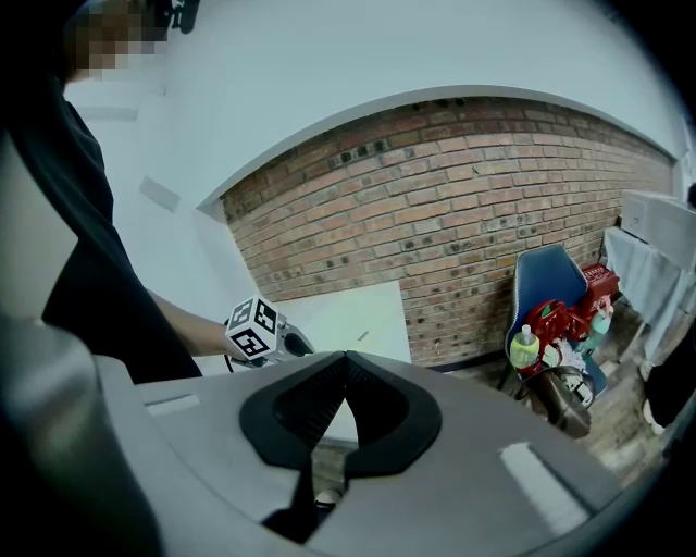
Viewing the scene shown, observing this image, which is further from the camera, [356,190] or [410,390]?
[356,190]

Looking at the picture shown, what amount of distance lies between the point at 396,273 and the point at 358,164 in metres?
0.48

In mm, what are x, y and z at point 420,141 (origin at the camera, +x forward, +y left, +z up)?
(490, -272, 494)

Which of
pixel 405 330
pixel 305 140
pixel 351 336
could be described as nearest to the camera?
pixel 405 330

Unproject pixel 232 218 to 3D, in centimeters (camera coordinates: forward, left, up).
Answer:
(77.1, 63.9, 30.5)

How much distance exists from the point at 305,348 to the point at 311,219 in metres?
0.55

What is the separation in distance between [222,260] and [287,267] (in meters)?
0.37

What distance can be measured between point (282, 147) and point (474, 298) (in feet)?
3.51

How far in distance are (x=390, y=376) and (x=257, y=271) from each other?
0.97 metres

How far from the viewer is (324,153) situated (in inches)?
22.56

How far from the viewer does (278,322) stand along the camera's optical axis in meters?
0.29

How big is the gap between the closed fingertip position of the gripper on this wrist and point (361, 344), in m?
0.38

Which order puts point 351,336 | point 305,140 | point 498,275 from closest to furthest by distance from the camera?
point 351,336, point 305,140, point 498,275

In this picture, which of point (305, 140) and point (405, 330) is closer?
point (405, 330)

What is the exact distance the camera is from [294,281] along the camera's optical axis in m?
0.85

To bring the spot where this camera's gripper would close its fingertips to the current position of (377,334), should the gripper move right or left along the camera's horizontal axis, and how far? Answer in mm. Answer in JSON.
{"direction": "right", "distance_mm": 96}

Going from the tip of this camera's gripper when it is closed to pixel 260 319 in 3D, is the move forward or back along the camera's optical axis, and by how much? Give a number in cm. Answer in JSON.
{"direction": "forward", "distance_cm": 13.5}

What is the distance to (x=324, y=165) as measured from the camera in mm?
594

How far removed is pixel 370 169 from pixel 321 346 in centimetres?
66.3

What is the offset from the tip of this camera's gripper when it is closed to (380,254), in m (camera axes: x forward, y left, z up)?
(0.594, -0.146, 0.137)

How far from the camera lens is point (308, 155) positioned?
584 mm

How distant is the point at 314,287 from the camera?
839mm

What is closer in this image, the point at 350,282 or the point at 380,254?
the point at 380,254

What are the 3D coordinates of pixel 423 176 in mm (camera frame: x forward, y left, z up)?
(542, -289, 369)

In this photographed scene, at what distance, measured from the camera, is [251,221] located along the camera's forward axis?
756mm

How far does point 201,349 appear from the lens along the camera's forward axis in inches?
8.65

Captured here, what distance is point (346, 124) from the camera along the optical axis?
1.668ft
